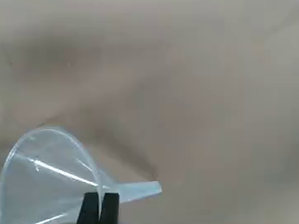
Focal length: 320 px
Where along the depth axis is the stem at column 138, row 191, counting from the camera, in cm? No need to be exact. I'd say 26 centimetres.
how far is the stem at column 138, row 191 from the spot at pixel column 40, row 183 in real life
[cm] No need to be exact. About 8 centimetres apart.
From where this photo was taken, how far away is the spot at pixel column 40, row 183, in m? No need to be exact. Estimated at 0.22 metres.
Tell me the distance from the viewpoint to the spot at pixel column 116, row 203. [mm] It's about 139 millimetres away.
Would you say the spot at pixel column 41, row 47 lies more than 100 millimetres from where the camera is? Yes.
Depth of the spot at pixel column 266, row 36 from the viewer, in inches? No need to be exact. Roughly 11 inches from the viewpoint.
